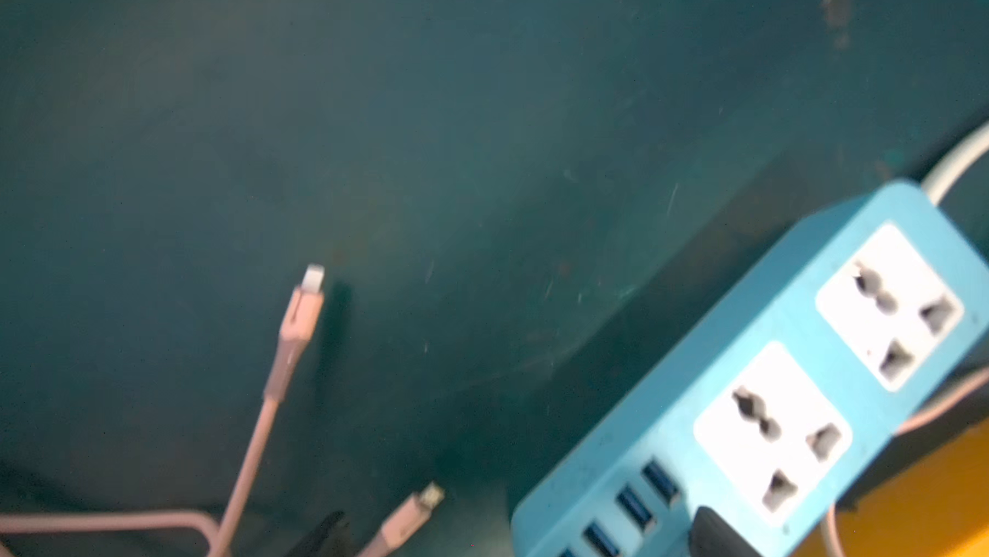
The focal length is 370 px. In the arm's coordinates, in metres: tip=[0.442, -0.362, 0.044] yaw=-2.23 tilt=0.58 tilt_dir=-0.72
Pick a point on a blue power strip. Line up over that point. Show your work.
Blue power strip: pixel (757, 406)
Where the gripper would land: (516, 479)
Error right in the picture ~ 0.065 m
Error up in the picture ~ 0.025 m
Picture right, in the arm's axes = (cos(yaw), sin(yaw)) = (cos(-2.23), sin(-2.23)) = (-0.612, -0.790)
Picture up, in the arm's axes = (-sin(yaw), cos(yaw)) = (0.790, -0.612)
Move = error right * picture right + error up * picture up = 0.065 * (-0.612, -0.790) + 0.025 * (0.790, -0.612) = (-0.020, -0.067) m
New position = tip + move = (0.442, -0.362) + (-0.020, -0.067) = (0.422, -0.429) m
Length of the move = sqrt((-0.020)**2 + (-0.067)**2) = 0.070 m
Lined up before the move (within 0.02 m)? 0.070 >= 0.02, so no
